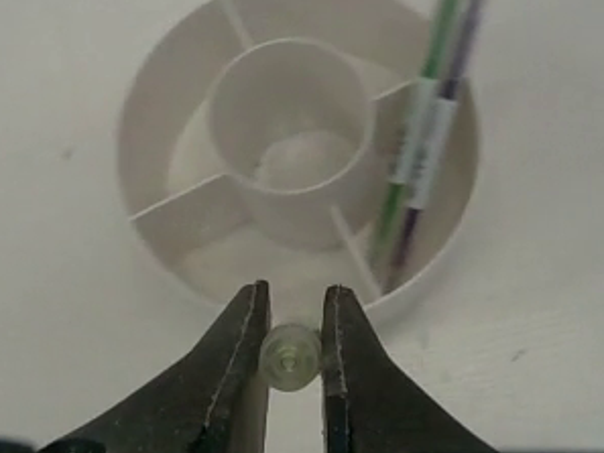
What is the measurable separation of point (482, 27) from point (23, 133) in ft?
0.833

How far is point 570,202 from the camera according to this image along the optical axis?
39.4 centimetres

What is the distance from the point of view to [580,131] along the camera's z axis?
0.403 metres

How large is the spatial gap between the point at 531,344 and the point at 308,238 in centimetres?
12.2

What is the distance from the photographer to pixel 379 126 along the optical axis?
31.2 cm

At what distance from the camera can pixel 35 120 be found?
17.14 inches

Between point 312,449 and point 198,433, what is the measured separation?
309 mm

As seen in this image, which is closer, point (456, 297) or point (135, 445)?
point (135, 445)

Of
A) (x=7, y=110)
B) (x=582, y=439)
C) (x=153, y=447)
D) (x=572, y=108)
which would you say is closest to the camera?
(x=153, y=447)

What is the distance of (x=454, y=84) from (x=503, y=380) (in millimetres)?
153

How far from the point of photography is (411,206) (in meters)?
0.333

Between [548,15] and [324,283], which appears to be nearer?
[324,283]

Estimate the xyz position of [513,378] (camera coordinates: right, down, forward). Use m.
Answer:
(0.101, 0.073, 0.376)

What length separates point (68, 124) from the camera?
17.04 inches

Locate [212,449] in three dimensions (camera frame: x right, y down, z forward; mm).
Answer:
(-9, 22, 78)

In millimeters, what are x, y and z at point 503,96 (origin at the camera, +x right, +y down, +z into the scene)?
(105, -68, 412)

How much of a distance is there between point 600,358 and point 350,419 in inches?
12.68

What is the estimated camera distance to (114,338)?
1.317 feet

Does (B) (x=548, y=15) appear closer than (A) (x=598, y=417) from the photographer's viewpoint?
No

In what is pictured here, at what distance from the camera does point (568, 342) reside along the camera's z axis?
0.377m

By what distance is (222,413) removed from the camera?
0.088 meters

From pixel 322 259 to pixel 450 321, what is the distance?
70 millimetres

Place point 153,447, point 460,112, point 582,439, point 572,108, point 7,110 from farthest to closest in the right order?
point 7,110 > point 572,108 > point 582,439 > point 460,112 > point 153,447
